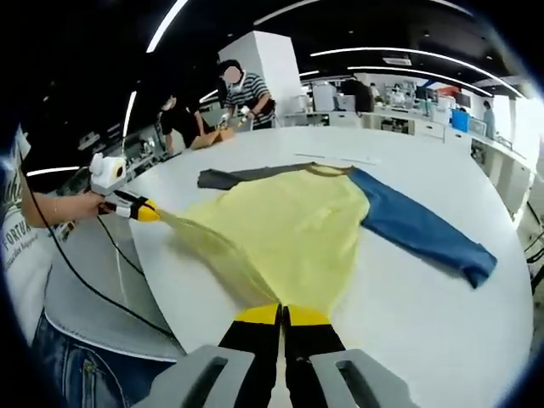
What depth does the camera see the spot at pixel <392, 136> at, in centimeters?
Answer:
69.9 centimeters
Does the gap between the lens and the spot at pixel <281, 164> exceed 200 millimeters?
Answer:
Yes
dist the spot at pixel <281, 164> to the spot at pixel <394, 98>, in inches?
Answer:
230.3 inches
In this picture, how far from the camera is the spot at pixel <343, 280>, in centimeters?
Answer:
19.0 centimeters
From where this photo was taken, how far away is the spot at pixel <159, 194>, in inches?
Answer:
23.6 inches
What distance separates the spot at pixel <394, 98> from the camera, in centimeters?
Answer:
365.9 centimeters
